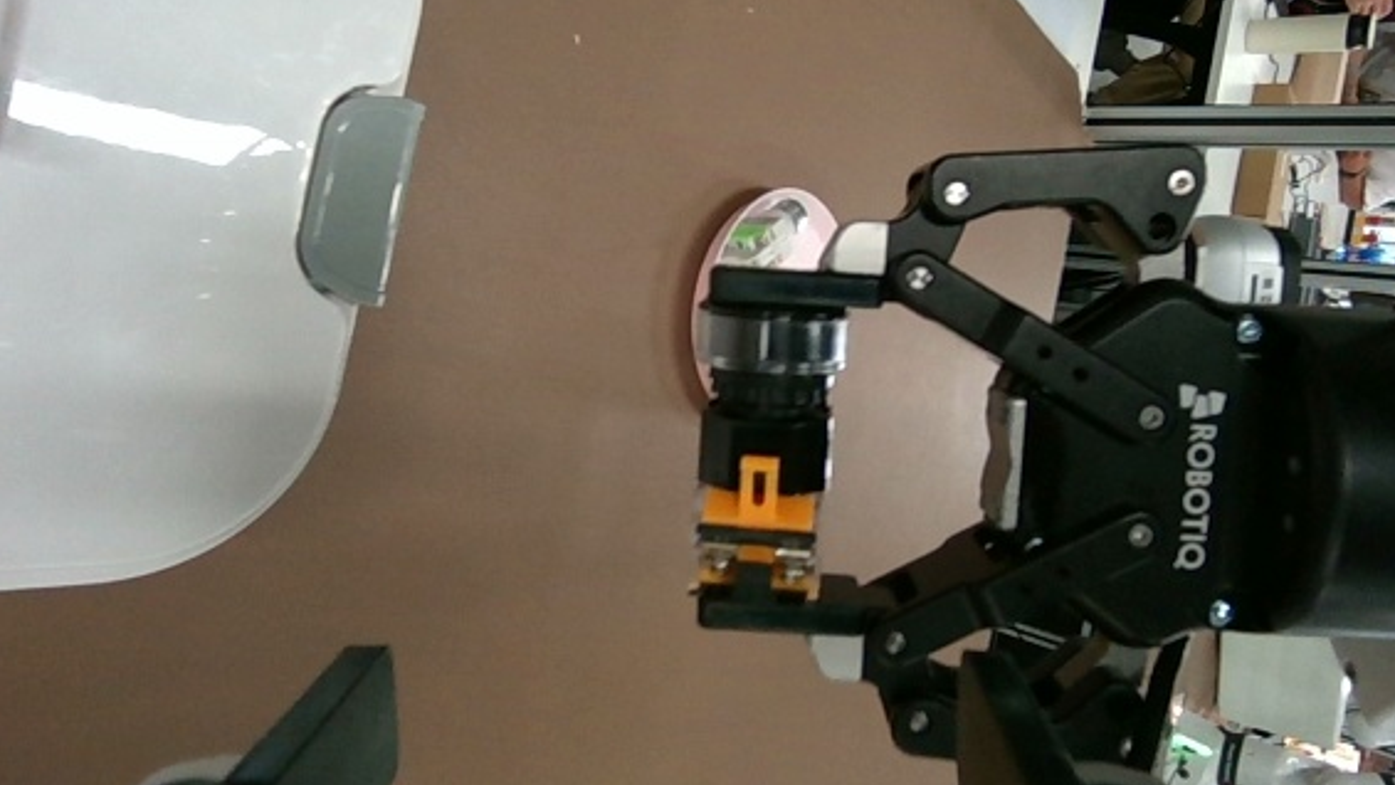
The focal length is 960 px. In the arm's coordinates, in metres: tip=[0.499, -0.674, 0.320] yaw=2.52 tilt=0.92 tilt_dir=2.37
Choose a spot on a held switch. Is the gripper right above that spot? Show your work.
Held switch: pixel (769, 455)
Spot straight below the gripper: (216, 494)
Error right in the picture ≈ 0.047 m
Error up in the picture ≈ 0.029 m
Picture right, in the arm's axes = (cos(yaw), sin(yaw)) = (cos(2.52), sin(2.52)) = (-0.813, 0.582)
Picture up, in the arm's axes = (-sin(yaw), cos(yaw)) = (-0.582, -0.813)
Move = error right × picture right + error up × picture up = 0.047 × (-0.813, 0.582) + 0.029 × (-0.582, -0.813) = (-0.055, 0.004) m
New position = tip + move = (0.499, -0.674) + (-0.055, 0.004) = (0.444, -0.670) m
Length of the move = √((-0.055)² + 0.004²) = 0.055 m
Lined up (within 0.02 m)? 0.055 ≥ 0.02, so no
